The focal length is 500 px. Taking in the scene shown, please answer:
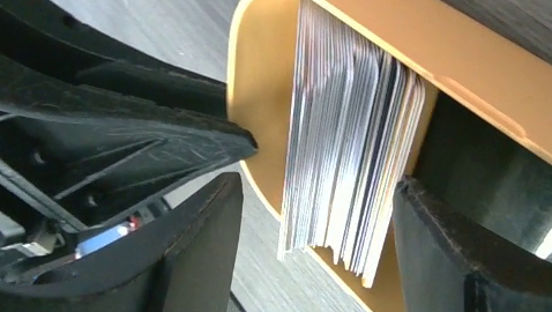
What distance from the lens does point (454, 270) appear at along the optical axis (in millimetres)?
77

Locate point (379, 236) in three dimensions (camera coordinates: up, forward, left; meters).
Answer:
(-0.027, 0.166, -0.035)

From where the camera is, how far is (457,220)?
0.101 meters

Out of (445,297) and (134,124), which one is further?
(134,124)

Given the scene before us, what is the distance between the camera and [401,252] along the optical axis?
12.4 cm

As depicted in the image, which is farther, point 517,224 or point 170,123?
point 170,123

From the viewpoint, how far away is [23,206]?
0.205 m

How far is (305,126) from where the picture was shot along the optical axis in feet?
0.545

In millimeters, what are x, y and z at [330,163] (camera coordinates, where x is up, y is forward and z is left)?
(-2, 166, -19)

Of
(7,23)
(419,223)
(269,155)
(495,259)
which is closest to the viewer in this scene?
(495,259)

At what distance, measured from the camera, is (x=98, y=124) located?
18.4 cm

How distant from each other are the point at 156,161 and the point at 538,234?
14.2cm

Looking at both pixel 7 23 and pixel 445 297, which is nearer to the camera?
pixel 445 297

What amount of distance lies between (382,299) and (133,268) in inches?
4.74

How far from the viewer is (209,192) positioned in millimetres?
127

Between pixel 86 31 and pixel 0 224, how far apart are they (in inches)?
3.16

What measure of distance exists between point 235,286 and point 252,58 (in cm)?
26.4

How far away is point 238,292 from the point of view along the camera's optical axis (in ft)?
1.339

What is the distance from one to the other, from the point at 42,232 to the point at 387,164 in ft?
0.459

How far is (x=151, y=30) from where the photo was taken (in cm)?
34.1

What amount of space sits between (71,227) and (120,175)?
0.029 metres

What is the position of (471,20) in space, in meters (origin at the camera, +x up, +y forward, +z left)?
(0.039, 0.138, -0.057)

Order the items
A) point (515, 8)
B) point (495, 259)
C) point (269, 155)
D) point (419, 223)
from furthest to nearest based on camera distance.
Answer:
point (269, 155), point (515, 8), point (419, 223), point (495, 259)
